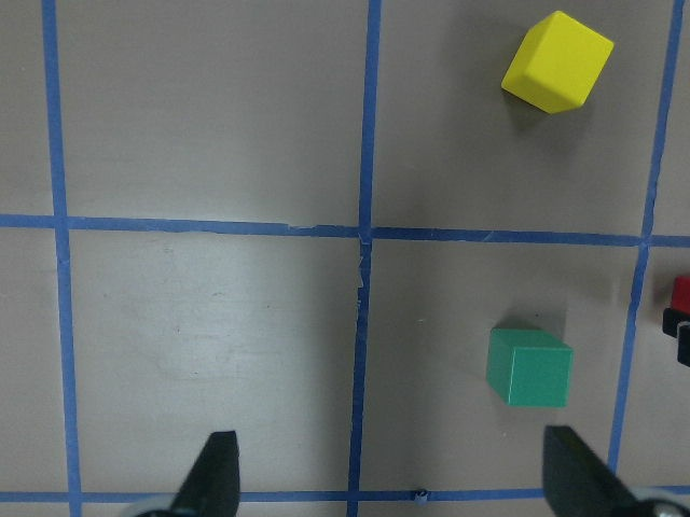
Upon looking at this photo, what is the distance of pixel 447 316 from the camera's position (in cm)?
42.6

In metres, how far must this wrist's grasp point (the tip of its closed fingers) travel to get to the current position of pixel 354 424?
0.29

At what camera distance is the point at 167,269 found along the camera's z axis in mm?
401

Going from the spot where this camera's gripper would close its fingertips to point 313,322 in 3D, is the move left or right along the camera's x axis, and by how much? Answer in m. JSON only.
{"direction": "left", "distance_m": 0.041}

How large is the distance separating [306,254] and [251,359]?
0.10 metres

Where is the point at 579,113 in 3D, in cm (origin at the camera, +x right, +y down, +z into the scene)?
(18.8, -11.9, 40.5)

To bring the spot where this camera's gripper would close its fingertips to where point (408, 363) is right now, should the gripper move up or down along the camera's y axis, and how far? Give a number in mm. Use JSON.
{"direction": "down", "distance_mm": 31}

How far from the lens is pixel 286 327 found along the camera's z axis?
41.7 cm

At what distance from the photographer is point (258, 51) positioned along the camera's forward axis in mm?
379

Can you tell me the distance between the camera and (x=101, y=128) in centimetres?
37.9

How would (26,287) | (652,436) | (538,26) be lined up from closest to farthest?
(538,26) < (26,287) < (652,436)

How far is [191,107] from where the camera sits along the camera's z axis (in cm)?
38.2

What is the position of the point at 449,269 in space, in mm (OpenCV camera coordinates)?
(85, 8, 419)

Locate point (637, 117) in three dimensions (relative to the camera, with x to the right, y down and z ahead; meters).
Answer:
(0.238, -0.117, 0.410)

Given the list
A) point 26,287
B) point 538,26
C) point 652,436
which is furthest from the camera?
point 652,436

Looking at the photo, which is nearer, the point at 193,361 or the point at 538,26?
the point at 538,26

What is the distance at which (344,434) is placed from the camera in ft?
1.44

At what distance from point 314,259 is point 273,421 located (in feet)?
0.48

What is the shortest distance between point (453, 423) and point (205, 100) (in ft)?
1.12

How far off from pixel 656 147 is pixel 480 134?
0.495ft

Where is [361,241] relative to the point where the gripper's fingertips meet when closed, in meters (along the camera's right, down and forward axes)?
(-0.001, -0.073, 0.249)

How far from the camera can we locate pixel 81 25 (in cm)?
36.6

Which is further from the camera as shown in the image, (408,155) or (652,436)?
(652,436)

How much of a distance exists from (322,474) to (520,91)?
35.9cm

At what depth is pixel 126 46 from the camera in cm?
37.1

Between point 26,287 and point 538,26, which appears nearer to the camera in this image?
point 538,26

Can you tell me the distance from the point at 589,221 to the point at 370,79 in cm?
21.7
